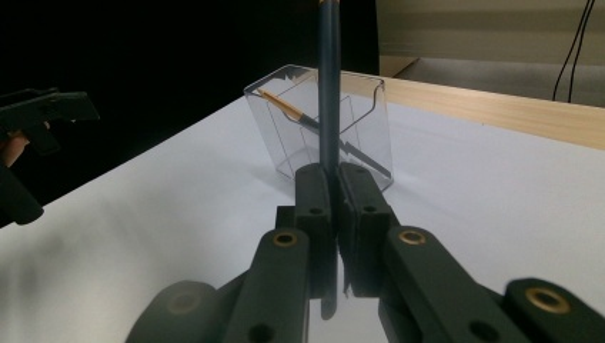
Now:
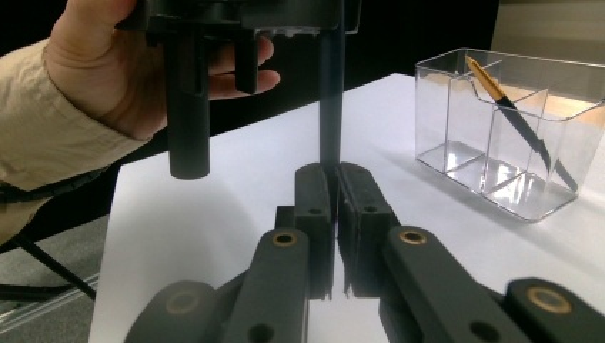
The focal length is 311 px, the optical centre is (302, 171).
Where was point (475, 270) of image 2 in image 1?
hidden
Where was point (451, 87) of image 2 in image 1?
[271, 110]
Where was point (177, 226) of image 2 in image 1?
[48, 292]
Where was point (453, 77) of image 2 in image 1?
[268, 100]
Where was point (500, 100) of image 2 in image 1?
[300, 119]
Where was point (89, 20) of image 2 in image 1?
out of view
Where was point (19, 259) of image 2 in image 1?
out of view
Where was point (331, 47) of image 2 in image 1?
moved
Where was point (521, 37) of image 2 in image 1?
[403, 14]
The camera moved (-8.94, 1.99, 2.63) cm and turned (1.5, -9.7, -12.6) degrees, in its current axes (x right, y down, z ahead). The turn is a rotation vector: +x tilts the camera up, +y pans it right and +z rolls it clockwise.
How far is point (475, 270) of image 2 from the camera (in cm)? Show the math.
In image 1: hidden, so can't triangulate
Depth by eye ≈ 20.8 cm
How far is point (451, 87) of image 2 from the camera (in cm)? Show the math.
In image 1: (271, 110)
Lens distortion: small
Corrected for the turn = (271, 110) rotated by (-1.5, 9.7, 12.6) degrees = (337, 119)
Shift in x = 337 - 451 = -114 px
Pixels from centre = 337 - 302 = 35 px
Depth = (focal length × move right - pixels from centre × move ahead) / shift = (311 × (-8.94) - 35 × 2.63) / (-114) = (-2780.34 - 92.05) / (-114) = -2872.39 / (-114) = 25.2 cm
